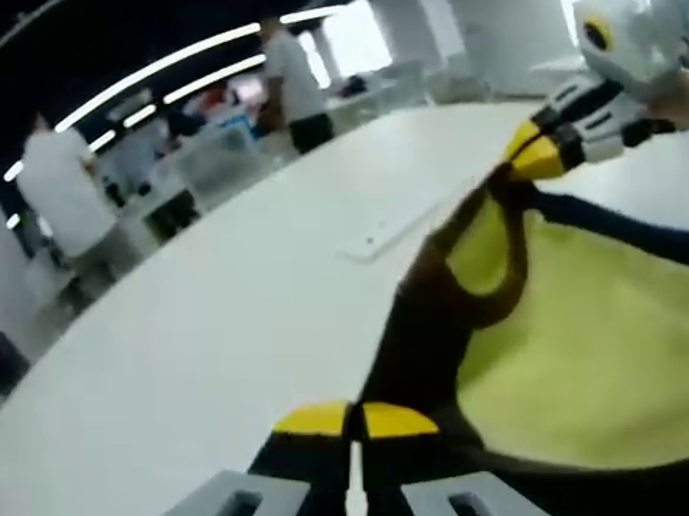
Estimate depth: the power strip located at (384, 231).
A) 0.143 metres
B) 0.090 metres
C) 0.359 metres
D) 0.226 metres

C

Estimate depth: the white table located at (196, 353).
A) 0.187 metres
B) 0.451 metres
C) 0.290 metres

C

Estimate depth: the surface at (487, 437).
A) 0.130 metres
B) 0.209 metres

A

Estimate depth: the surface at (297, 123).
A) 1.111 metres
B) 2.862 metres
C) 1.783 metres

C

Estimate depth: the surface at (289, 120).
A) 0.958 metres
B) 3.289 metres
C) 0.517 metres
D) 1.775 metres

D

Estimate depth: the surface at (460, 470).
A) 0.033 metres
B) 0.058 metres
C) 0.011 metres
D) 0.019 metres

B

